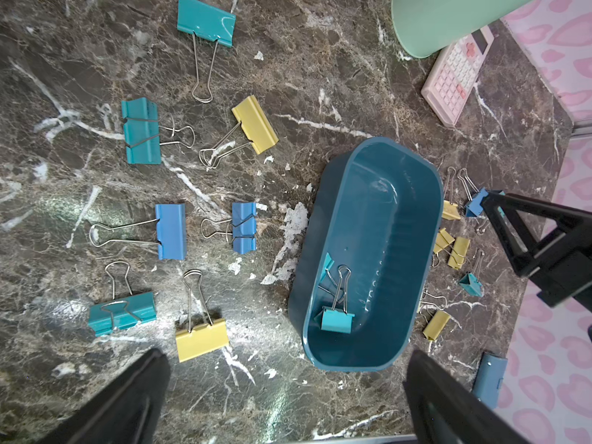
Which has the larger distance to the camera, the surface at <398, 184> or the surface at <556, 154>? the surface at <556, 154>
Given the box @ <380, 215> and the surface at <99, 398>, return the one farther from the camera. the box @ <380, 215>
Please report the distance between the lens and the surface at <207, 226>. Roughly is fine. 26cm
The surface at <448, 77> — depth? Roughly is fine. 38cm
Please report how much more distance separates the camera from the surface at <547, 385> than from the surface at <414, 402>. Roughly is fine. 51cm
